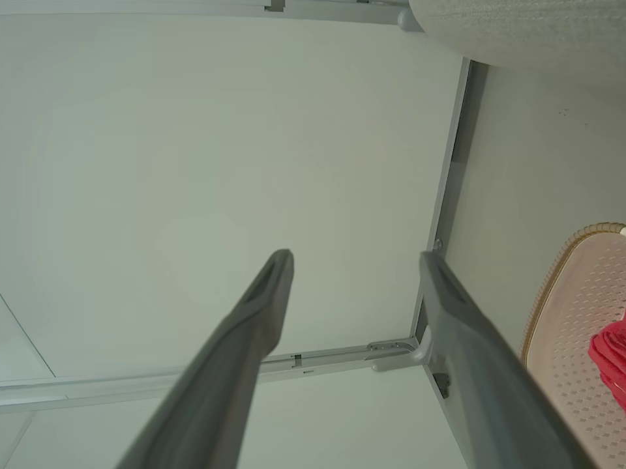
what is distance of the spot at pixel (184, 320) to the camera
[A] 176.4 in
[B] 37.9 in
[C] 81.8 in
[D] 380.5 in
[B]

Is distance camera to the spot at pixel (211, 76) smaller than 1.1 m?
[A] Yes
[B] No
[A]

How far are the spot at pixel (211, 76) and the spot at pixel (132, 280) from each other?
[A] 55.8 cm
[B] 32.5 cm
[A]

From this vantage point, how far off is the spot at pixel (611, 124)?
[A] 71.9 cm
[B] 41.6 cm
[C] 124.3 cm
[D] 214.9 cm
[B]

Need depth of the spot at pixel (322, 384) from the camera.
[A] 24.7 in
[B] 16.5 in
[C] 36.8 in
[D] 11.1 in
[C]

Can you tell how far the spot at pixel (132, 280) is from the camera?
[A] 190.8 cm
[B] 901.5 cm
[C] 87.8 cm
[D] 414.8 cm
[C]

